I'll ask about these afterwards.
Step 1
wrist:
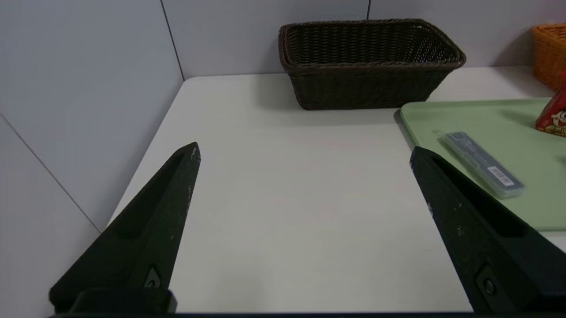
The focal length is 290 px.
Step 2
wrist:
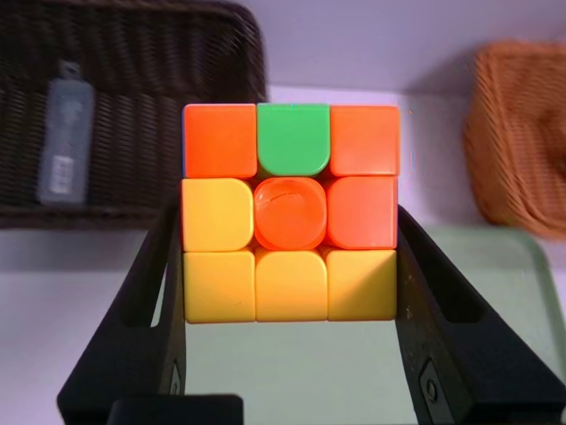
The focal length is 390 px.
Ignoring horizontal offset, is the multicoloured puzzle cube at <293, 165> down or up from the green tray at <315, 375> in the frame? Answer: up
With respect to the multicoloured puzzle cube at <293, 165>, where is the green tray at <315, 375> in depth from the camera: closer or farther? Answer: farther
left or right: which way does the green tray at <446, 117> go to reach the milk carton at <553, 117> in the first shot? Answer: right
